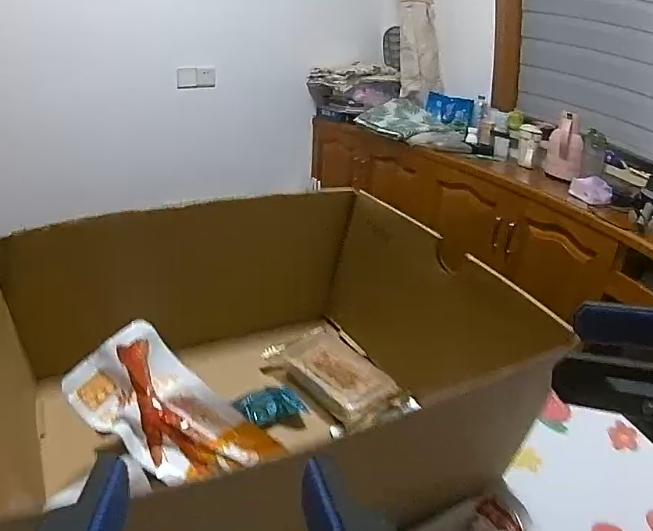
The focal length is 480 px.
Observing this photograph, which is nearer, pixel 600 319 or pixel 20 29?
pixel 600 319

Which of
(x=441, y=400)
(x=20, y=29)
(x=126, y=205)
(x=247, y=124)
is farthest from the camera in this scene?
(x=247, y=124)

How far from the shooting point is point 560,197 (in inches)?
52.26

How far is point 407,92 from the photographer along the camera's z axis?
205.3 cm

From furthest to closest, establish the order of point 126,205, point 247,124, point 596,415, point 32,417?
1. point 247,124
2. point 126,205
3. point 596,415
4. point 32,417

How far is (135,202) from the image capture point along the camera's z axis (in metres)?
1.978

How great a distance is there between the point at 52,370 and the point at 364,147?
1849 millimetres

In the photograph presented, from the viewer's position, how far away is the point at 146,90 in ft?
5.964

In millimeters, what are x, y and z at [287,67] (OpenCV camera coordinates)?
(-144, -936, 2134)

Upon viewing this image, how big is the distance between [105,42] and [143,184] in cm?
65.9

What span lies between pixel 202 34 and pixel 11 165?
3.189 feet

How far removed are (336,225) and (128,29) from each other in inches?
68.79

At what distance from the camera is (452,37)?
196.9cm

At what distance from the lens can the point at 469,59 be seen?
6.309 ft

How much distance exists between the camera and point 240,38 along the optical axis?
77.18 inches

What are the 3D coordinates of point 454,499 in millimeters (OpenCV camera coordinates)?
(86, 137, 264)

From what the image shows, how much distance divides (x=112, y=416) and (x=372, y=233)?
250 mm

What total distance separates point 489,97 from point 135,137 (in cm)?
150.5

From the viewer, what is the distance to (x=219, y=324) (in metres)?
0.395

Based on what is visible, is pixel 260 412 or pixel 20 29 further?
pixel 20 29

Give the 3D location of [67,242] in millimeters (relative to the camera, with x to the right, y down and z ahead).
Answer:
(-180, -21, 303)

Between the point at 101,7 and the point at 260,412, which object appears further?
the point at 101,7

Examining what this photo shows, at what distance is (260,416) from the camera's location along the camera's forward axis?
31.2 cm
